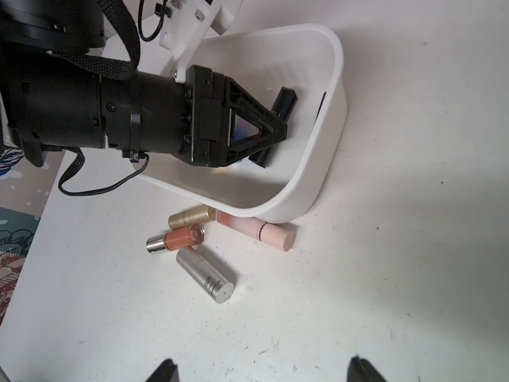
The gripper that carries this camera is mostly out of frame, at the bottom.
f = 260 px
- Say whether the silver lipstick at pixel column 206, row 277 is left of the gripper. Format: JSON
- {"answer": true}
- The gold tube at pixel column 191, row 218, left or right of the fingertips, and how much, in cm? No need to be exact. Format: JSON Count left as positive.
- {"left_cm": 8}
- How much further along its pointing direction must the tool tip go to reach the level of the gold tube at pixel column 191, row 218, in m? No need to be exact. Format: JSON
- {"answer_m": 0.21}
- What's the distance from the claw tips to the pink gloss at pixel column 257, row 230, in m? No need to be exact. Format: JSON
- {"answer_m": 0.16}
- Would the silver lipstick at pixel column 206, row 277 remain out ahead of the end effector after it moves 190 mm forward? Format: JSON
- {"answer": false}
